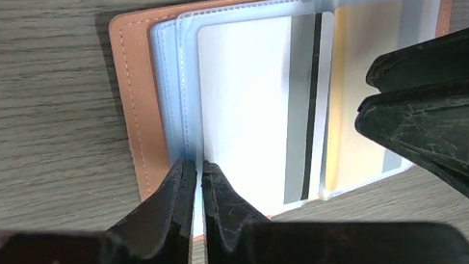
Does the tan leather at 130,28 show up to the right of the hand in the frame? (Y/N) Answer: N
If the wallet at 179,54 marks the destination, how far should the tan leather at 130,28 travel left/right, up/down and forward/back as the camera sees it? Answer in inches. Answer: 0.6 right; 0.3 down; 0.3 forward
